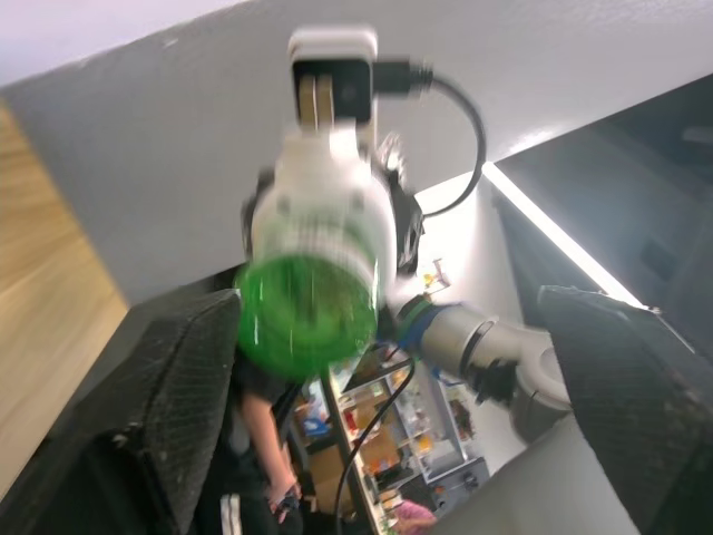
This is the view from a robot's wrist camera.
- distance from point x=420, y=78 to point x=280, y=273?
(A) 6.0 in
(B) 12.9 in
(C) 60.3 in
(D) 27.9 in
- A
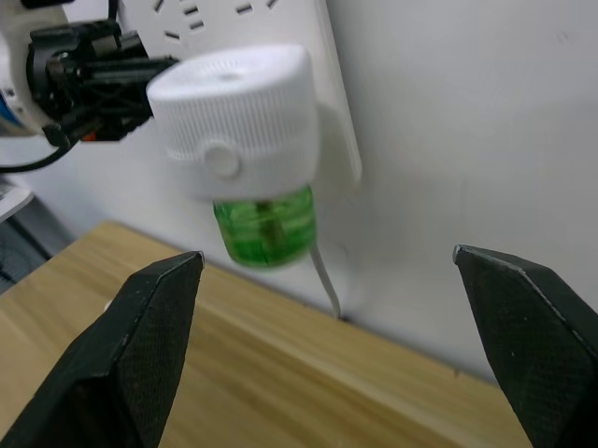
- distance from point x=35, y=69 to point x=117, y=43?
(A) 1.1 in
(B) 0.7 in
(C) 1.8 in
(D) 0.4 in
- C
